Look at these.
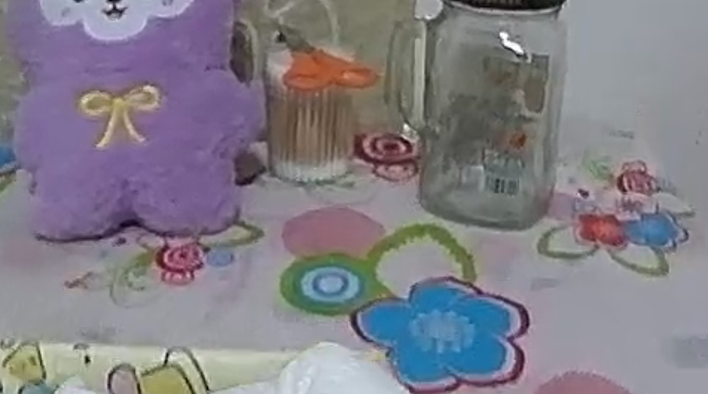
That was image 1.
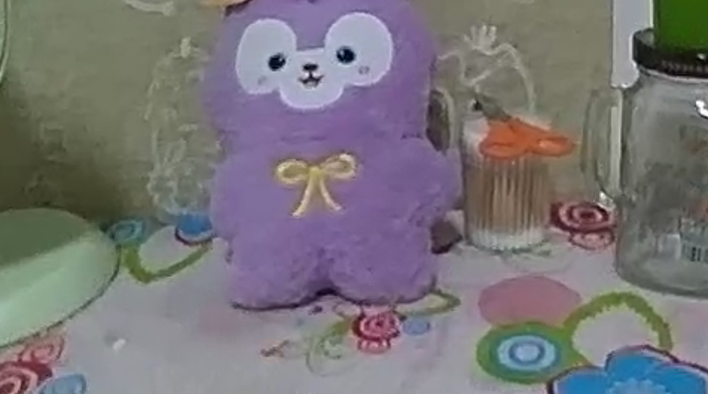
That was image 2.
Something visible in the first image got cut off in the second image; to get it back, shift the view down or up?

down

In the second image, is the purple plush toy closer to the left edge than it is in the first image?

no

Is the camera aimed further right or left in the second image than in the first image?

left

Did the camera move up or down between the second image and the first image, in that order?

down

